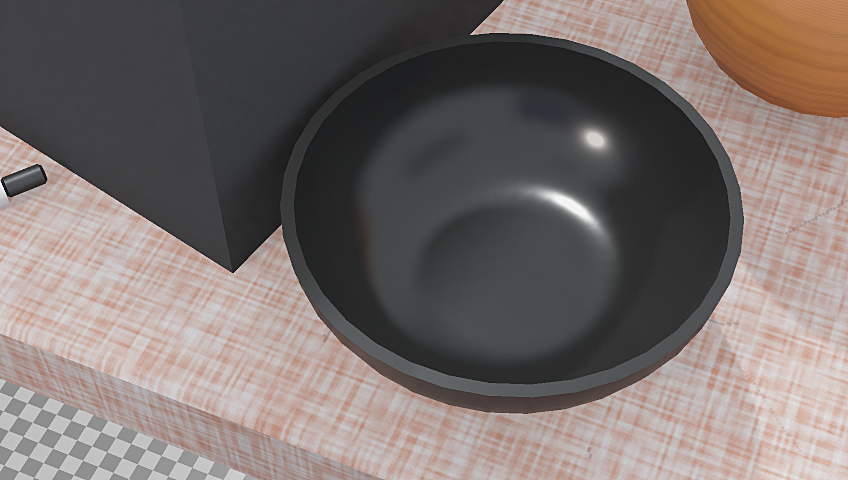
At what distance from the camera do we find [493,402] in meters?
0.28

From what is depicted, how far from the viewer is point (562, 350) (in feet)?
1.04

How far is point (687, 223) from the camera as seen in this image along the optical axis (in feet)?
1.06

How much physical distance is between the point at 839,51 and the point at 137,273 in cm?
17.7

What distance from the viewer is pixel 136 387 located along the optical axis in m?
0.32

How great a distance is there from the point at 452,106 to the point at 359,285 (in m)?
0.05

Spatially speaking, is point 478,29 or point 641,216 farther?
point 478,29

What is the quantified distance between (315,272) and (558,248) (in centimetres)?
6.4

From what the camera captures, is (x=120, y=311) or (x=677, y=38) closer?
(x=120, y=311)

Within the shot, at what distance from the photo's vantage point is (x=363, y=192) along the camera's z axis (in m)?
0.34

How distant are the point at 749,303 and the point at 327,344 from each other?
102mm

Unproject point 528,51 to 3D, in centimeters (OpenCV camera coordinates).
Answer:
(2.6, -4.7, 33.8)

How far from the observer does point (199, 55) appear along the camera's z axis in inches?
10.94

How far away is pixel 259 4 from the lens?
28.7 cm

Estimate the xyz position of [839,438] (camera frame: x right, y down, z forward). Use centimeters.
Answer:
(9.4, 4.5, 30.8)

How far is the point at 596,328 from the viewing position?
321mm

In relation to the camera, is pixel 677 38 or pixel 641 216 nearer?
pixel 641 216
